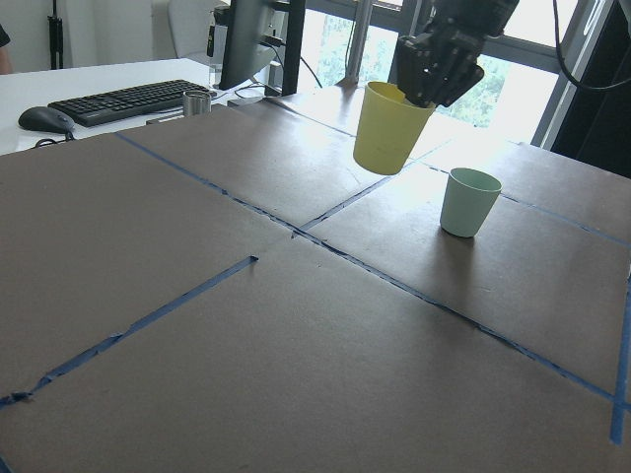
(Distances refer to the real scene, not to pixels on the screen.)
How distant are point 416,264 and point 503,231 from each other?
0.212 m

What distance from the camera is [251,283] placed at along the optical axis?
503mm

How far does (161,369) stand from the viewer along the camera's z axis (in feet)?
1.274

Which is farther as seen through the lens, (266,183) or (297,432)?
(266,183)

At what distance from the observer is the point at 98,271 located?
478 millimetres

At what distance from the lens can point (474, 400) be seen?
1.370 feet

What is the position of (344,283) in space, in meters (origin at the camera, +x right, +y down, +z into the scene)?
(0.033, 0.051, 0.532)

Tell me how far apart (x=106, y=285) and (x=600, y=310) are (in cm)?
58.3

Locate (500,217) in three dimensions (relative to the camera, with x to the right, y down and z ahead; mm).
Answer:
(305, -36, 759)

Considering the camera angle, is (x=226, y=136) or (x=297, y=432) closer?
(x=297, y=432)

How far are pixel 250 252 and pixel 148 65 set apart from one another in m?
1.153

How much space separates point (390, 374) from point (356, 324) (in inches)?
2.69

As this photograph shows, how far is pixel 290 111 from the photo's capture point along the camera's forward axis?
1.039 meters

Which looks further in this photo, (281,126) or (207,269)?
(281,126)

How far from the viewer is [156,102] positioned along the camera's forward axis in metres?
1.133

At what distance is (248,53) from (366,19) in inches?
14.95

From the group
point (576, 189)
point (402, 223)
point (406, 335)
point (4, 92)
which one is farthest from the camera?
point (4, 92)

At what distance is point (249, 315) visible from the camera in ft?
1.511

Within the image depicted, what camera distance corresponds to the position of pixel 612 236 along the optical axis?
0.771 m

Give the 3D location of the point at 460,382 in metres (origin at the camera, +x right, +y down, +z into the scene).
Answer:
(0.137, 0.136, 0.432)

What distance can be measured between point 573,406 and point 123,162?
0.656 meters

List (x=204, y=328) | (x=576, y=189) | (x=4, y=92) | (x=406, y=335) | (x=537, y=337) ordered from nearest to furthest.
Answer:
(x=204, y=328) → (x=406, y=335) → (x=537, y=337) → (x=576, y=189) → (x=4, y=92)

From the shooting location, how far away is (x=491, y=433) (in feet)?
1.280
